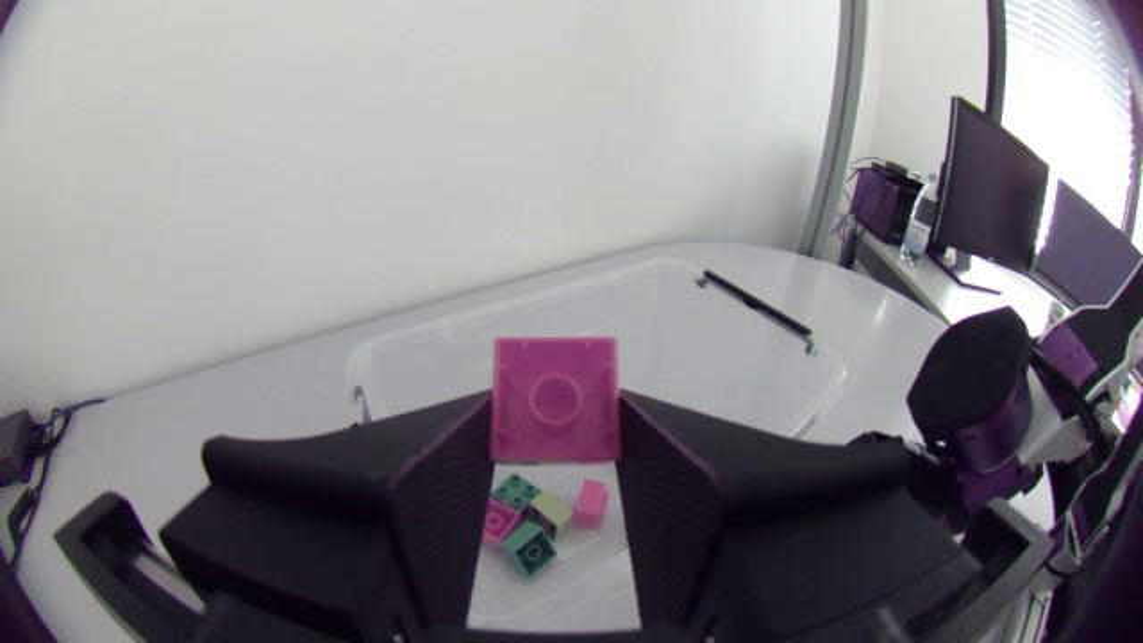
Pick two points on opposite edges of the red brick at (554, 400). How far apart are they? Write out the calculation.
Real size ~ 3.1 cm
Edges: (554, 338), (554, 461)
Size in the image = 461 - 338 = 123 px
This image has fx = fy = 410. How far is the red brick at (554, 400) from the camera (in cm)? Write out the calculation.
Distance from the camera = focal length * real size / size in the image = 410 * 3.1 / 123 = 10.3 cm
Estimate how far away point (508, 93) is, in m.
0.52
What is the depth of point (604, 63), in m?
0.58
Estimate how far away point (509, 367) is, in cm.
10.0
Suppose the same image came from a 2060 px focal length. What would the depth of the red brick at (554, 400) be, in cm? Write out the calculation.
Distance from the camera = focal length * real size / size in the image = 2060 * 3.1 / 123 = 51.9 cm
